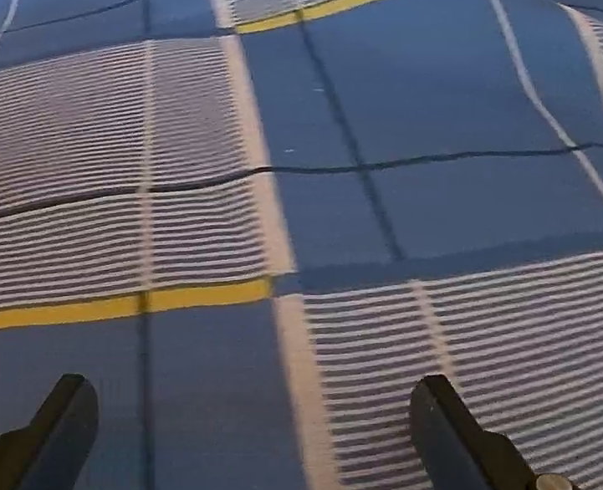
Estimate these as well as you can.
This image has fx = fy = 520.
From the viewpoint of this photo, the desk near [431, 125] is 19.9 cm away.
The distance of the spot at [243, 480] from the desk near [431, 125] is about 15.0 cm.
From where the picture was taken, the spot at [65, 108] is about 20.7 cm away.
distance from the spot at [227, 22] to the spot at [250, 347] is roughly 18.2 cm
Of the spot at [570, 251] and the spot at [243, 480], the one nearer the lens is the spot at [243, 480].
